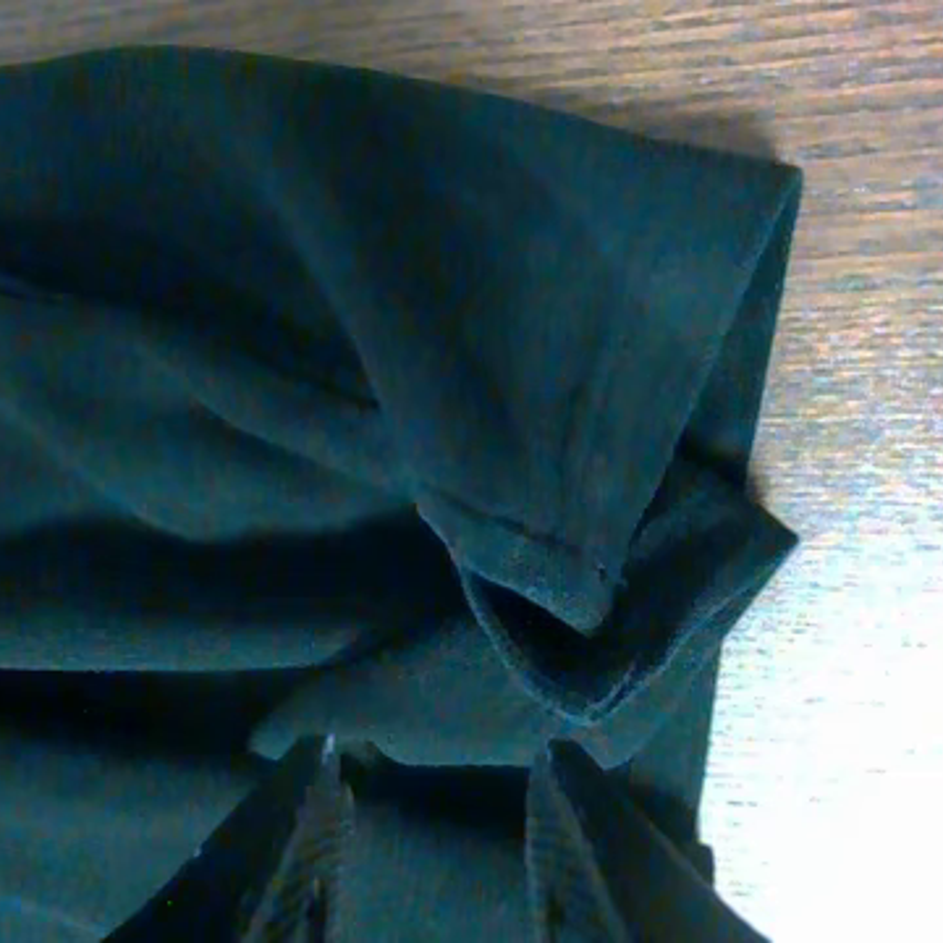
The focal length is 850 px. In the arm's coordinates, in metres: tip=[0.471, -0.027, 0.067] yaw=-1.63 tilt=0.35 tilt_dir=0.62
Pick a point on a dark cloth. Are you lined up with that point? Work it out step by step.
Dark cloth: pixel (187, 375)
Spot straight below the gripper: (507, 614)
Error right in the picture ≈ -0.065 m
Error up in the picture ≈ 0.040 m
Picture right, in the arm's axes = (cos(yaw), sin(yaw)) = (cos(-1.63), sin(-1.63)) = (-0.059, -0.998)
Picture up, in the arm's axes = (-sin(yaw), cos(yaw)) = (0.998, -0.059)
Move = error right * picture right + error up * picture up = -0.065 * (-0.059, -0.998) + 0.040 * (0.998, -0.059) = (0.044, 0.063) m
Goal = tip + move = (0.471, -0.027) + (0.044, 0.063) = (0.515, 0.036) m
Length of the move = sqrt(0.044^2 + 0.063^2) = 0.077 m
Lined up (within 0.02 m)? 0.077 >= 0.02, so no
